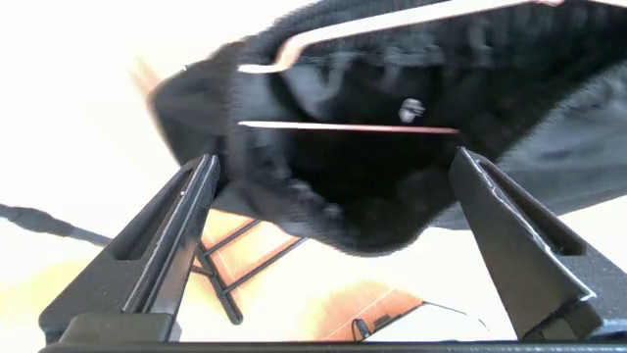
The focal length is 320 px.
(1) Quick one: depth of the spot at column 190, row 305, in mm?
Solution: 1176
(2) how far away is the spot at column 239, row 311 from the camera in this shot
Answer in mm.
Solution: 1154
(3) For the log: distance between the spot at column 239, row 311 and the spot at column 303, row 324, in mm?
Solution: 239
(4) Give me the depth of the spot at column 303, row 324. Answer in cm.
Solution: 111.1
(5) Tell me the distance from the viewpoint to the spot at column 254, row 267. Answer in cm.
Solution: 121.8
